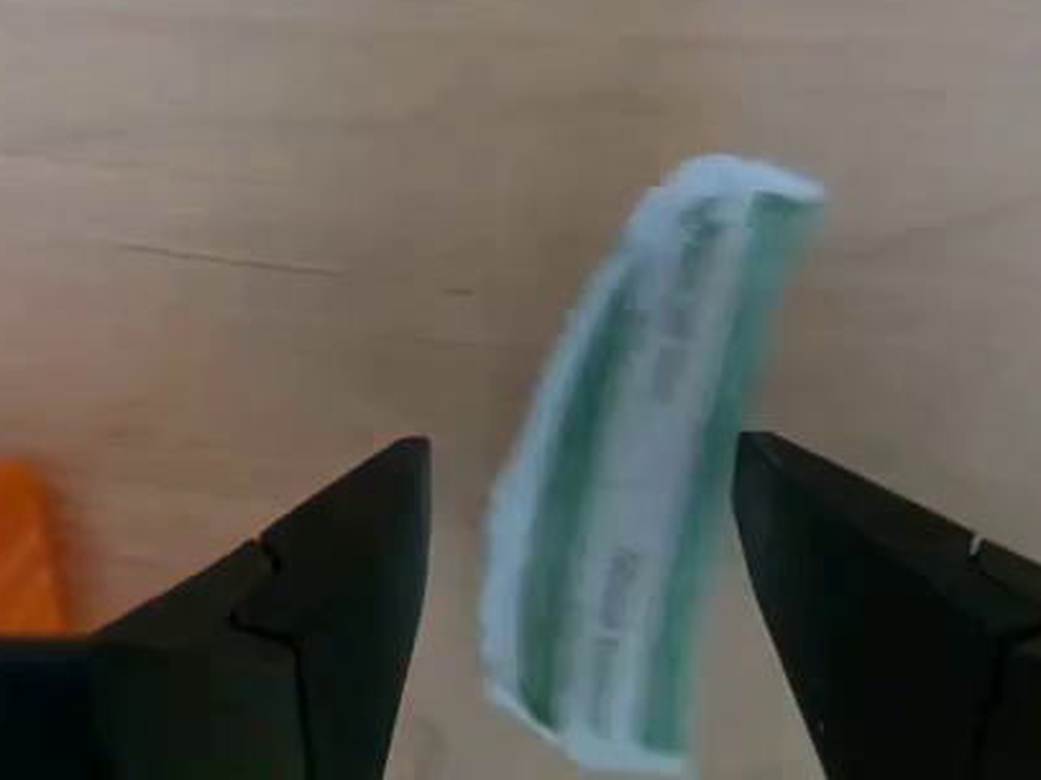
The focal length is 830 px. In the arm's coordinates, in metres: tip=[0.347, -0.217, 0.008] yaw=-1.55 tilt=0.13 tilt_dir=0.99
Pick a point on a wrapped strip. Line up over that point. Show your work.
Wrapped strip: at (638, 448)
Where the gripper would land: (579, 441)
Offset right in the picture ≈ 0.008 m
Offset up in the picture ≈ -0.001 m
Picture right, in the arm's axes = (cos(yaw), sin(yaw)) = (cos(-1.55), sin(-1.55)) = (0.021, -1.000)
Picture up, in the arm's axes = (-sin(yaw), cos(yaw)) = (1.000, 0.021)
Move = offset right * picture right + offset up * picture up = 0.008 * (0.021, -1.000) + (-0.001) * (1.000, 0.021) = (-0.001, -0.008) m
Target = tip + move = (0.347, -0.217) + (-0.001, -0.008) = (0.346, -0.225) m
Distance to move = sqrt((-0.001)^2 + (-0.008)^2) = 0.008 m
Already lined up (within 0.02 m)? 0.008 < 0.02, so yes
